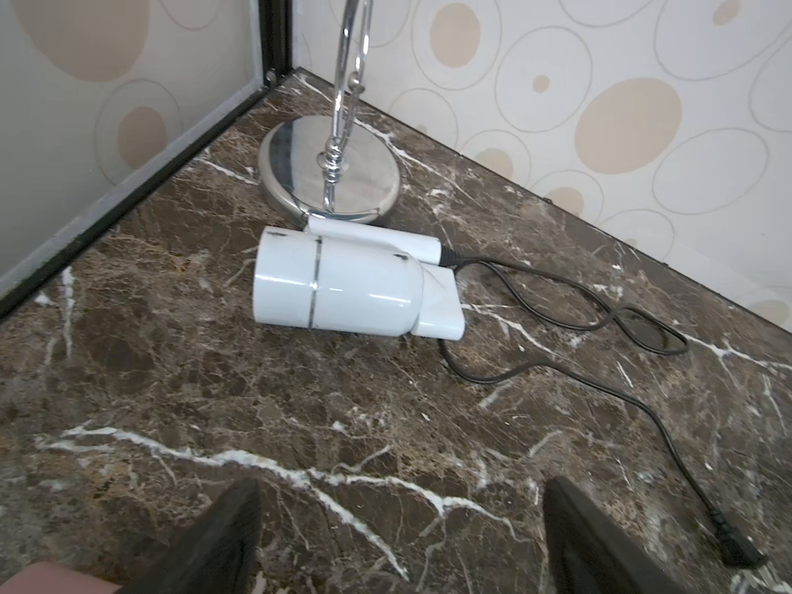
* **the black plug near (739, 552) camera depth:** 11 in.
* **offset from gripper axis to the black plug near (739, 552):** Right: 11 in; down: 8 in.
